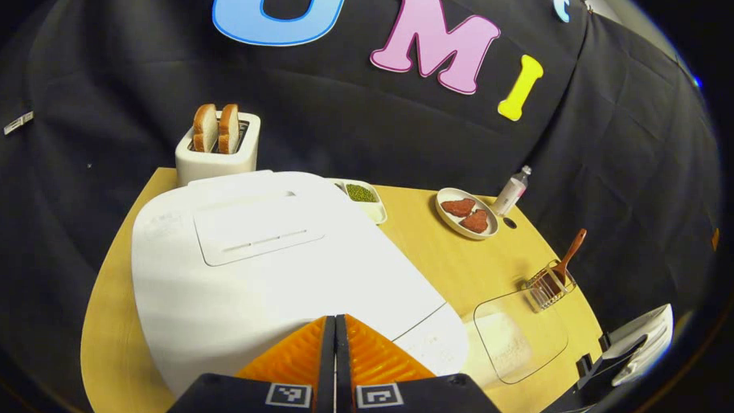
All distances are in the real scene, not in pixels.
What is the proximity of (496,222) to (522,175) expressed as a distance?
20.8cm

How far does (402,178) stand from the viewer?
0.815 m

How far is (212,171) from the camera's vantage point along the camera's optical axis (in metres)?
0.315

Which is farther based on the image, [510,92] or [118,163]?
[510,92]

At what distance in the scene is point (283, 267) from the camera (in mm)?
175

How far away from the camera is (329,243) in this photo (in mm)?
205

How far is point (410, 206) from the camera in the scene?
668 millimetres

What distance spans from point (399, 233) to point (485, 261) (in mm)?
225

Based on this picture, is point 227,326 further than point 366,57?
No

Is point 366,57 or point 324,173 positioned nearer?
point 366,57

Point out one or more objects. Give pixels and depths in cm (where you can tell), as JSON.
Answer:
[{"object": "counter", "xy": [443, 268], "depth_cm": 49.4}, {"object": "wooden spoon", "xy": [567, 256]}, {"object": "white rice cooker", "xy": [266, 260], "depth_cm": 17.4}, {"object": "chopstick holder", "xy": [546, 288]}]

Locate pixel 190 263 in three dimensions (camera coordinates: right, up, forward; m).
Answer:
(-0.125, -0.048, 0.149)

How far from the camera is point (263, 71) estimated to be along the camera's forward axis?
1.492ft

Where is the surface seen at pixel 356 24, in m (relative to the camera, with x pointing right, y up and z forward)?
(-0.005, 0.463, 0.442)

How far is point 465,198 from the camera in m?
0.768

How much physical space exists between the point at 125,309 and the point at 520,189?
98.1cm

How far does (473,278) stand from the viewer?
490 millimetres

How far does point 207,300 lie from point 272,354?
7.3cm
